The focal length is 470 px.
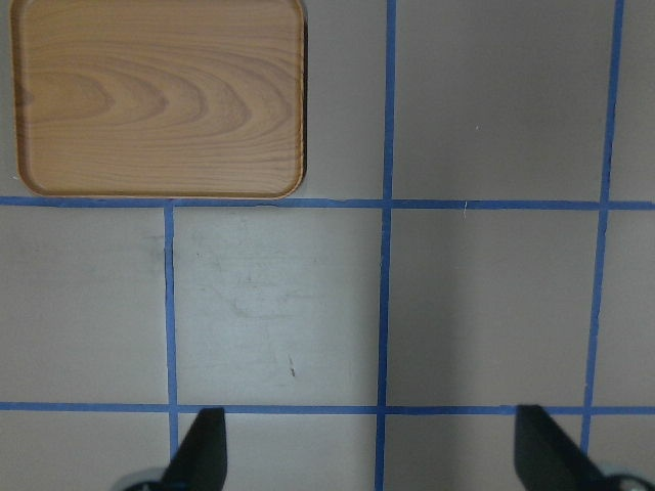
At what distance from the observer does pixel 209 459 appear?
12.7 centimetres

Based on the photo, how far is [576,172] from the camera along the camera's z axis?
520 mm

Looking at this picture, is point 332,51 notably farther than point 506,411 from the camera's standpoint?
No

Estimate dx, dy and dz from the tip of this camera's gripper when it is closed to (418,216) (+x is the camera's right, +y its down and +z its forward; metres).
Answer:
(0.084, -0.090, 0.364)

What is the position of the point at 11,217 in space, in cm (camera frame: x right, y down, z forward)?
(-35.5, -3.0, 52.3)

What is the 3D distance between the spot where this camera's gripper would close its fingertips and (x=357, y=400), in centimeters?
40.6

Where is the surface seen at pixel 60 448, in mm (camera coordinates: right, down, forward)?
(-317, 239, 552)

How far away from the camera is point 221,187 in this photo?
1.705ft

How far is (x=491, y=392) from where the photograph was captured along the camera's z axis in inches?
21.55

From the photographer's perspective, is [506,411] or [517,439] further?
[506,411]

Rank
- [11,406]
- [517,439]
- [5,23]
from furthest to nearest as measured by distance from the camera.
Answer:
[11,406] > [5,23] > [517,439]

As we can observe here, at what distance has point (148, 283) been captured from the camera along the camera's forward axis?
0.532 meters

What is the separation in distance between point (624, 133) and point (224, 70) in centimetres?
44.0

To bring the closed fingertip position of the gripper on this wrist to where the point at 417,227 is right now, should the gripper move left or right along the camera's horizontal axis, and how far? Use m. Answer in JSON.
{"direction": "right", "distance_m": 0.083}

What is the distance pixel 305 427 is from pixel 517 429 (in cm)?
44.5

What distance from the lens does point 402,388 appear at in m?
0.546

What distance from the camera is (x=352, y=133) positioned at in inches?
20.26

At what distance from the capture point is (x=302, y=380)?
545 mm

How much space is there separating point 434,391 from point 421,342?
0.199 feet

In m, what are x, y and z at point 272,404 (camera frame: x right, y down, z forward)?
(-0.068, 0.185, 0.547)

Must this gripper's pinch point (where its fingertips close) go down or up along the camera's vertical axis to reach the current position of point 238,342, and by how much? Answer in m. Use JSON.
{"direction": "down", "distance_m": 0.053}

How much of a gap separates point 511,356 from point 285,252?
11.22 inches

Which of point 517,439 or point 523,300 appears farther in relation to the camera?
point 523,300

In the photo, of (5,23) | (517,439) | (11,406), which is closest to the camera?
(517,439)

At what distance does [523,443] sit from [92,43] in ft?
1.803

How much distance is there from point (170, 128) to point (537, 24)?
1.342 ft

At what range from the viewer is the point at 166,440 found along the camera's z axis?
552 mm
